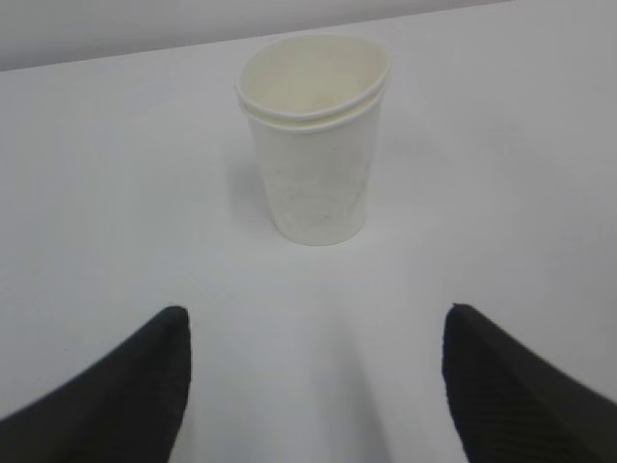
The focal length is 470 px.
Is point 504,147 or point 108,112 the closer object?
point 504,147

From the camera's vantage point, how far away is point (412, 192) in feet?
0.922

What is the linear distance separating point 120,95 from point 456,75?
26.9 cm

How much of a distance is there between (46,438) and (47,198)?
259 millimetres

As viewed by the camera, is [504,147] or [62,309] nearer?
[62,309]

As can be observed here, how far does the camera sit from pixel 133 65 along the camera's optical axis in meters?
0.418

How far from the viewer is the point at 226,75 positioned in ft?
1.307

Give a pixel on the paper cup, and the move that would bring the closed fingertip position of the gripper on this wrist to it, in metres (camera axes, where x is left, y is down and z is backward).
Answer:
[313,140], offset (0.000, -0.063, -0.073)

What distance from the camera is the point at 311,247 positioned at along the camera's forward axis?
9.92 inches

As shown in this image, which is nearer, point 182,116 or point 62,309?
point 62,309

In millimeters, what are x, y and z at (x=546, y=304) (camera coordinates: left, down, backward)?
(-109, 41, -220)

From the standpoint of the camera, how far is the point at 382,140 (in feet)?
1.055

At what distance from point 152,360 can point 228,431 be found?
0.343ft

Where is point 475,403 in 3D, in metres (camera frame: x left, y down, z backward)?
(-0.035, 0.039, -0.100)

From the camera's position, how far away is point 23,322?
0.225 meters

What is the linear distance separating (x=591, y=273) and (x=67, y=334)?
0.249 metres

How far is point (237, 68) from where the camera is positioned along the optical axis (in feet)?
1.337

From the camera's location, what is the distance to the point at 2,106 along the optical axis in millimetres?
375
